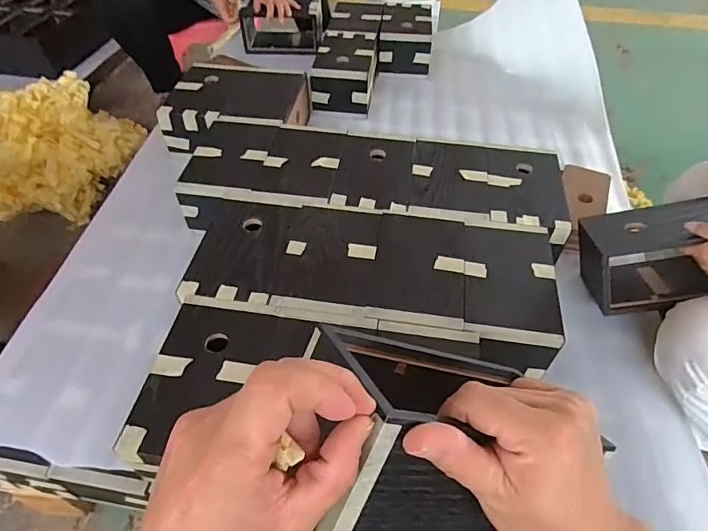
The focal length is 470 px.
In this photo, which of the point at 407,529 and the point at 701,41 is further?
the point at 701,41

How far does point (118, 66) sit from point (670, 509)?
2.083 metres

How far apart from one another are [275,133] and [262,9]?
2.221 ft

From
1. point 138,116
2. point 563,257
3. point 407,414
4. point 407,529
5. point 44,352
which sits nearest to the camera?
point 407,414

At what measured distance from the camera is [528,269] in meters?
0.703

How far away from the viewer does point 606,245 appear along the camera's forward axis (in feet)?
2.488

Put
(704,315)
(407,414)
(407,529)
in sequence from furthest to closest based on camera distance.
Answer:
(704,315)
(407,529)
(407,414)

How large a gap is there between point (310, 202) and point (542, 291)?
393mm

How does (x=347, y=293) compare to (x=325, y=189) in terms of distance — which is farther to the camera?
(x=325, y=189)

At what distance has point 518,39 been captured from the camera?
1.398m

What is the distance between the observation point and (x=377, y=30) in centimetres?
128.4

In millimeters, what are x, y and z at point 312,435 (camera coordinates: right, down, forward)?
(-22, 91, 254)

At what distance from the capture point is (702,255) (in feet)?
2.133

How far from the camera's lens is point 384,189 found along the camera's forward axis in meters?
0.830

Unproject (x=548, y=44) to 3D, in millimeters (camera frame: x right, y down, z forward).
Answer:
(555, -631, 1332)

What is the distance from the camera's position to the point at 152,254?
86.7 cm

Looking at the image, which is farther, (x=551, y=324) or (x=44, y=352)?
(x=44, y=352)

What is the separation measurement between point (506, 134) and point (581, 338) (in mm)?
604

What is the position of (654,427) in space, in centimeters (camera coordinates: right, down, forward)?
(43.4, 23.4, 67.2)

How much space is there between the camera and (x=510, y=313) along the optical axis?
0.657 meters

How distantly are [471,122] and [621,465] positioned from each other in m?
0.841

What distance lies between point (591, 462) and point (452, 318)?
1.262 ft

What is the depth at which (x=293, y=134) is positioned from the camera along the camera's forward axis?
927mm
